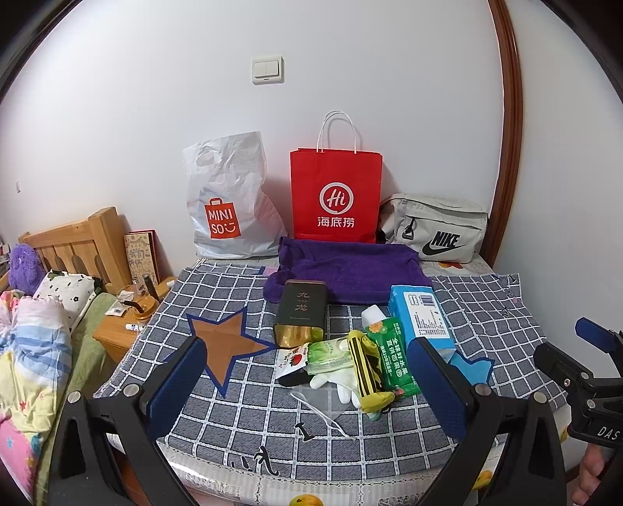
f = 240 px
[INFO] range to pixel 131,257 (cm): 78.1
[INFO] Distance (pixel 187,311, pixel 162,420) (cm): 43.8
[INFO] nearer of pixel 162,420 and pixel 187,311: pixel 162,420
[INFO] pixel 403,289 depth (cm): 43.1
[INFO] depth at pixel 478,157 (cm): 58.4
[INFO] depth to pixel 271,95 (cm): 53.9
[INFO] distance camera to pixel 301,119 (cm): 57.8
